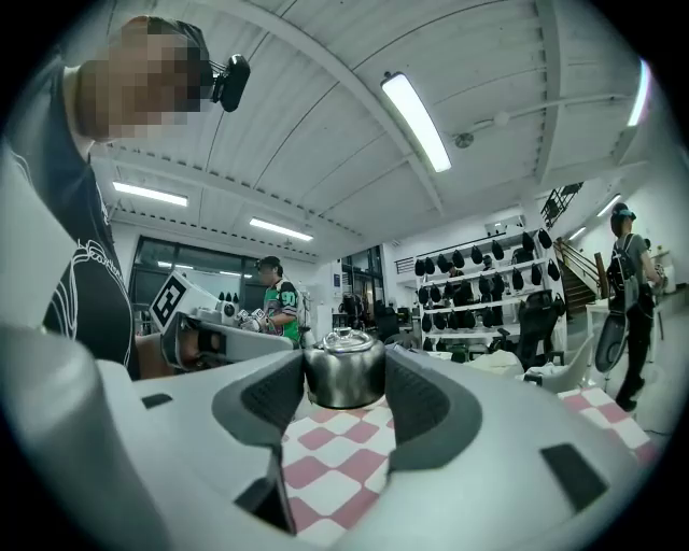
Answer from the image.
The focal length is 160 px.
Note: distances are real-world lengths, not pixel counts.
The distance from pixel <351, 139> to pixel <291, 213> is 5 feet.
Of pixel <430, 284> and pixel <230, 215>, the one nearer the lens is pixel <430, 284>.
The picture puts pixel <351, 139> at a depth of 5 feet.
